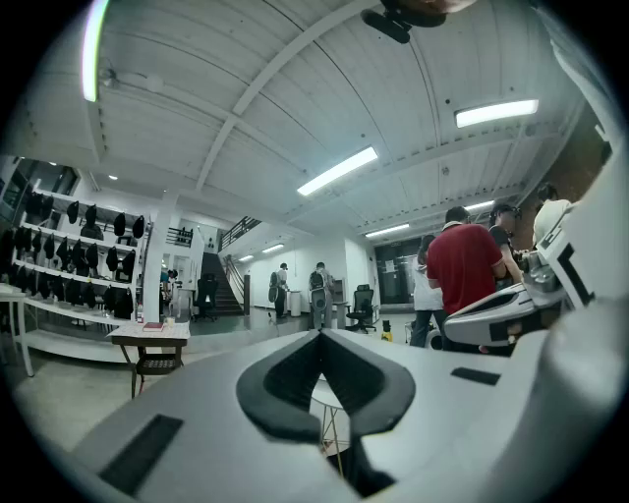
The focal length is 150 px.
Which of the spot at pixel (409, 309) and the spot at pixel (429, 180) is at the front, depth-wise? spot at pixel (429, 180)
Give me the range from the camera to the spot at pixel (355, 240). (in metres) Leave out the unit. 4.21
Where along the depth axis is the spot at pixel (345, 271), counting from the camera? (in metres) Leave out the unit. 3.55
